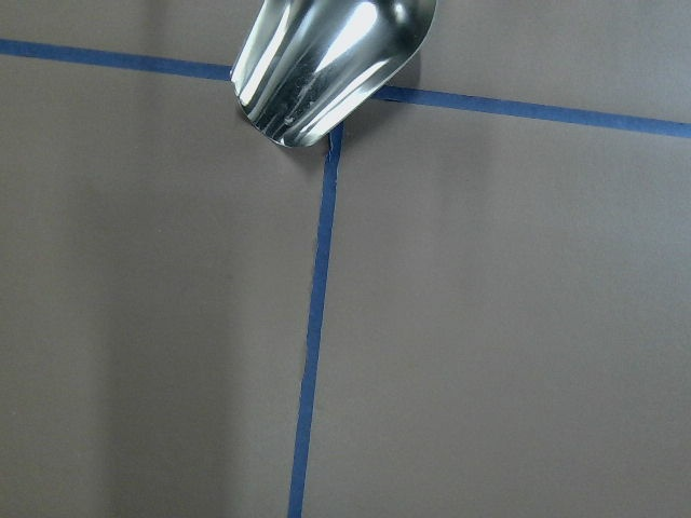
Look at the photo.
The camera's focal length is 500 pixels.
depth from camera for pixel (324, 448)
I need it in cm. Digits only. 36.0
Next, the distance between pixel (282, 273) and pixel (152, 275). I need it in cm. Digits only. 8.9
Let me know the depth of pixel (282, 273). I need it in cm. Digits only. 35.0
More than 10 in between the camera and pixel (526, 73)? yes
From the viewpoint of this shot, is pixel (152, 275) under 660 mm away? yes
